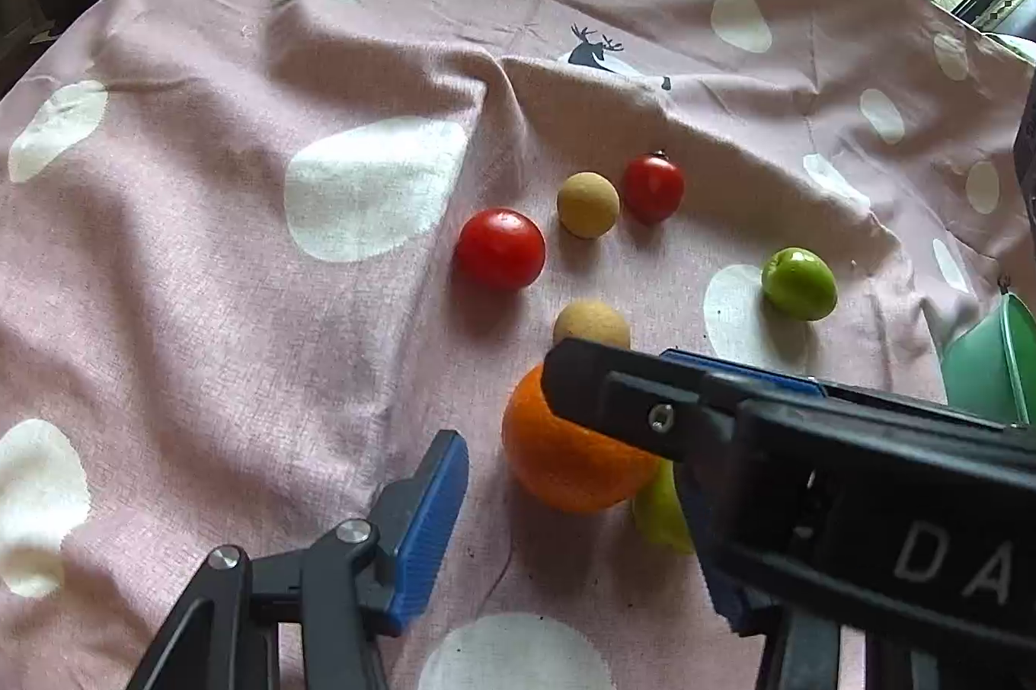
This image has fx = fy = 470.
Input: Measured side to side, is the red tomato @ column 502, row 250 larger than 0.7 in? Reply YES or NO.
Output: YES.
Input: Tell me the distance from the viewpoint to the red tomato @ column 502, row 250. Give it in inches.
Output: 5.9
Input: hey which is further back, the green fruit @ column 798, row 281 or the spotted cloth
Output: green fruit
